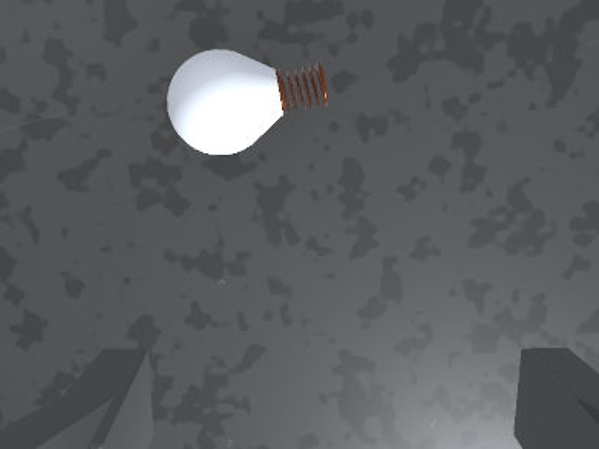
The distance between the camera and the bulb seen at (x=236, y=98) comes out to 6 inches.
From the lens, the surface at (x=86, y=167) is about 7 inches away.
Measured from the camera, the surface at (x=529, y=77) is 7 inches away.
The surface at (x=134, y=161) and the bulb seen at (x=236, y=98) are 2 inches apart.
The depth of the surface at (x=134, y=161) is 7 inches.
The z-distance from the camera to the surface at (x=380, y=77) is 7 inches.
